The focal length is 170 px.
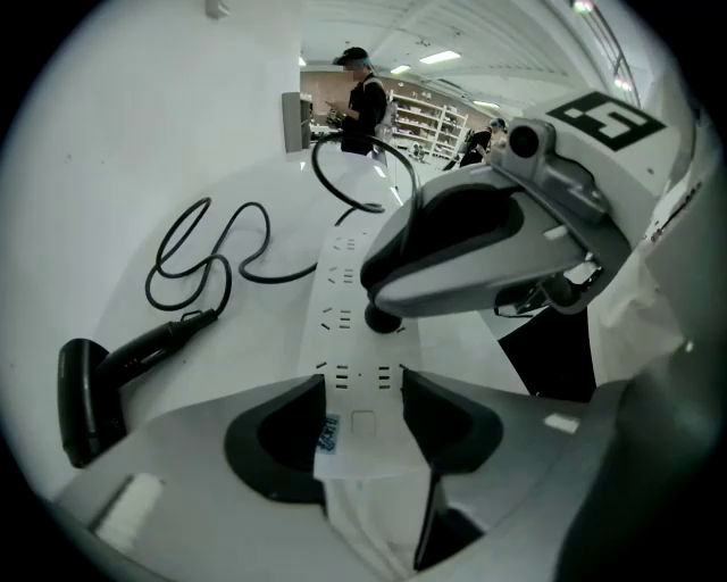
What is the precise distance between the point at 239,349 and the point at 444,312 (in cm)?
16.3

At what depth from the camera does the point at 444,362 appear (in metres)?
0.141

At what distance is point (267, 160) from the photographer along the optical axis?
460mm

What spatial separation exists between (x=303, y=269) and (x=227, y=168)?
25.85 inches

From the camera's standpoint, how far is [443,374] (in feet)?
0.437

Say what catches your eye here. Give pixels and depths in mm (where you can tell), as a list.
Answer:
- black plug [382,321]
- power strip [342,285]: 129 mm

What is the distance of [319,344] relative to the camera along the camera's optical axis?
0.354ft

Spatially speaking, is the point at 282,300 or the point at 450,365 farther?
the point at 282,300

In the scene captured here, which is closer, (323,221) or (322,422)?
(322,422)

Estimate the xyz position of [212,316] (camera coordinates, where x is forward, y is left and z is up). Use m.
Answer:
(0.133, 0.145, -0.027)

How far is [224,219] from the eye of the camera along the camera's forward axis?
0.238 meters

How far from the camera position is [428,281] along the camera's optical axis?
0.061 metres

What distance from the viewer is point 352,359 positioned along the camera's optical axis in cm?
10.4

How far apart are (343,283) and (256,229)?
0.198 m

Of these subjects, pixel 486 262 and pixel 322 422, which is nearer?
pixel 486 262

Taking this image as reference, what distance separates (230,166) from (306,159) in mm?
315

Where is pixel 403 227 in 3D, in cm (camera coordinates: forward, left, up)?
(8.4, -2.1, 3.2)

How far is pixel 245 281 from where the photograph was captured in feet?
0.559
